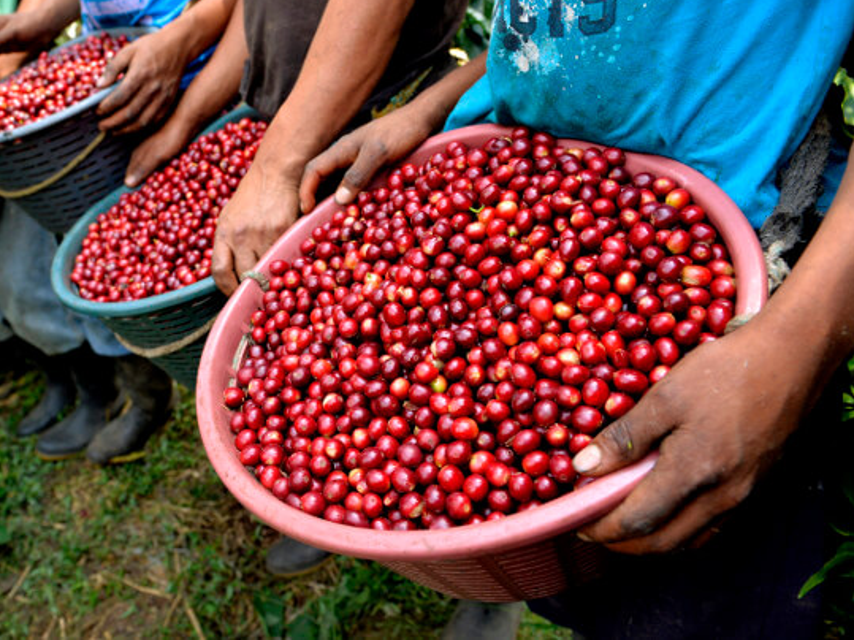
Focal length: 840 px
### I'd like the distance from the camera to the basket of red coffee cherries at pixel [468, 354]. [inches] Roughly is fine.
25 inches

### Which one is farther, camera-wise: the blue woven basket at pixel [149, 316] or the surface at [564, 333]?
The blue woven basket at pixel [149, 316]

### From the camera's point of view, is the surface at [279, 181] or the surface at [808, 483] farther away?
The surface at [279, 181]

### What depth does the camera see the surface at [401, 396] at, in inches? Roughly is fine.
26 inches

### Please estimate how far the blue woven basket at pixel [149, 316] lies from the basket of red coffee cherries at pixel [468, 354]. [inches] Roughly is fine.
15 inches

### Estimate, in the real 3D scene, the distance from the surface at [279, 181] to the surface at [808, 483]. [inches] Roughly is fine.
21 inches

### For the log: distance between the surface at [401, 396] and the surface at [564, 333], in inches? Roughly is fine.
5 inches

